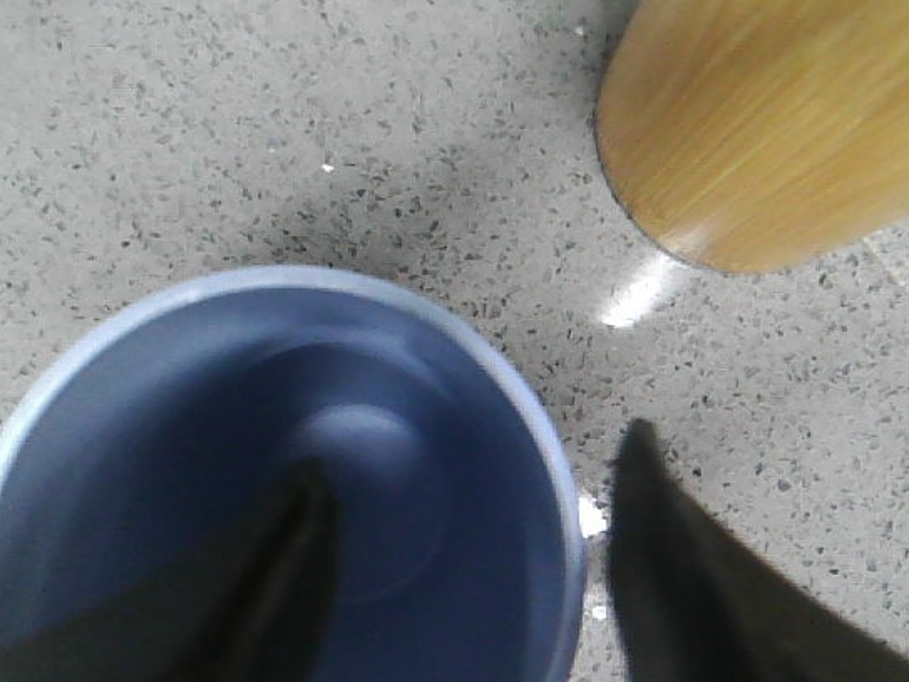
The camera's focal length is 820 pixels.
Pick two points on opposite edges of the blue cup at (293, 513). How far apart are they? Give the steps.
Physical size ≈ 7.7 cm
Edges: (19, 408), (578, 624)
Apparent size = √((578 − 19)² + (624 − 408)²) = 599 px
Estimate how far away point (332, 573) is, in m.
0.120
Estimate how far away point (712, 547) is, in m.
0.093
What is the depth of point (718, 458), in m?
0.217
